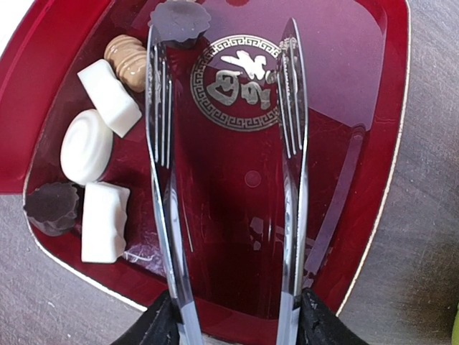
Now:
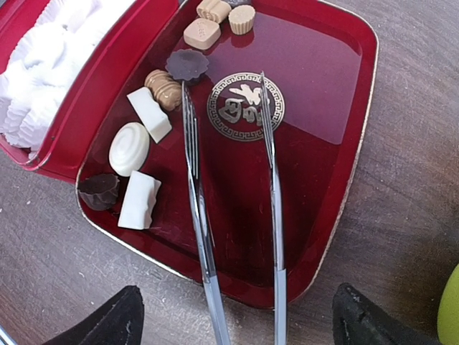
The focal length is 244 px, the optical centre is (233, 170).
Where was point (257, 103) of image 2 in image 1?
[260, 76]
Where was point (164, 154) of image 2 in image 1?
[133, 152]
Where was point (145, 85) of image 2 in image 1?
[105, 58]
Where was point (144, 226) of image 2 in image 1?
[116, 256]
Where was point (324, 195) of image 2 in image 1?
[349, 203]
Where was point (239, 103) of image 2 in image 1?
[235, 77]
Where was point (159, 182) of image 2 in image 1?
[127, 192]
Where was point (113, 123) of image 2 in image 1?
[64, 111]
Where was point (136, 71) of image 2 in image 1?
[92, 38]
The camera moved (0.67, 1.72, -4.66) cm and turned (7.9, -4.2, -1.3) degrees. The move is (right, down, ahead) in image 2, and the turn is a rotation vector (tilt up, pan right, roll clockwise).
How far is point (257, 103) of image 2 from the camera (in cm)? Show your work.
In image 1: (260, 76)
Lens distortion: too large to triangulate
Depth by eye ≈ 16.9 cm
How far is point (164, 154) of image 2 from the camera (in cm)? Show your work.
In image 1: (133, 152)
Lens distortion: too large to triangulate
Depth by eye ≈ 16.5 cm
